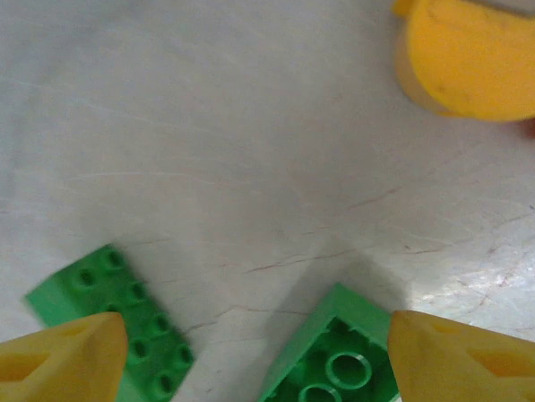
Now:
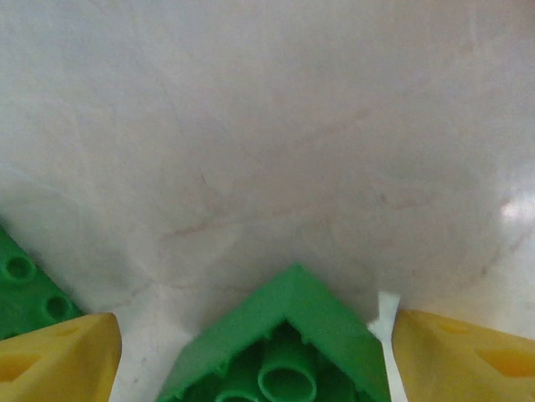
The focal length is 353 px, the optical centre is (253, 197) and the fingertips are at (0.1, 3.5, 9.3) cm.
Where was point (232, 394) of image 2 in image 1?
[310, 386]
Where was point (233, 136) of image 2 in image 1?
[304, 202]
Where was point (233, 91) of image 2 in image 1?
[305, 174]
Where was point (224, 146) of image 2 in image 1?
[297, 209]
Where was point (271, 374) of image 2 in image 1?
[335, 362]
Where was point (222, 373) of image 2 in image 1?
[301, 367]
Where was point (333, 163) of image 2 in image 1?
[372, 222]
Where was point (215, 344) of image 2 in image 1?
[292, 348]
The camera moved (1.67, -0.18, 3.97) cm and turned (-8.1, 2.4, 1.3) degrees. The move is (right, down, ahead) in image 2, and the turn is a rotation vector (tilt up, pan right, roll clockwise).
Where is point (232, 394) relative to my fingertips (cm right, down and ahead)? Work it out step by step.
Match in image 1: (310, 386)
Lens distortion: small
Without the rotation = (310, 386) rotated by (8.1, -2.4, -1.3) degrees = (295, 324)
Shift in y = 324 - 394 = -70 px
Pixels from centre = 324 - 197 = 127 px
Depth = (focal length * move down - pixels from centre * move ahead) / shift = (353 * (-0.18) - 127 * 3.97) / (-70) = (-63.54 - 504.19) / (-70) = -567.73 / (-70) = 8.1 cm
Right of the camera = (x - centre x) * depth / focal length = (232 - 253) * 8.1 / 353 = -0.5 cm
Down from the camera = (y - centre y) * depth / focal length = (394 - 197) * 8.1 / 353 = 4.5 cm
From the fingertips = (right, down, depth) - fingertips = (-0.5, 4.5, 8.1) - (0.1, 3.5, 9.3) = (-0.6, 1.0, -1.2) cm
Between the fingers? yes
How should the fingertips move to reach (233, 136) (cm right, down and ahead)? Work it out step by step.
Match in image 1: (304, 202)
Lens distortion: small
Without the rotation = (304, 202) rotated by (8.1, -2.4, -1.3) degrees = (289, 151)
Shift in x = 289 - 233 = 56 px
Pixels from centre = 289 - 253 = 36 px
Depth = (focal length * move right - pixels from centre * move ahead) / shift = (353 * 1.67 - 36 * 3.97) / 56 = (589.51 - 142.92) / 56 = 446.59 / 56 = 8.0 cm
Right of the camera = (x - centre x) * depth / focal length = (233 - 253) * 8.0 / 353 = -0.5 cm
Down from the camera = (y - centre y) * depth / focal length = (136 - 197) * 8.0 / 353 = -1.4 cm
From the fingertips = (right, down, depth) - fingertips = (-0.5, -1.4, 8.0) - (0.1, 3.5, 9.3) = (-0.6, -4.9, -1.3) cm
Between the fingers? no
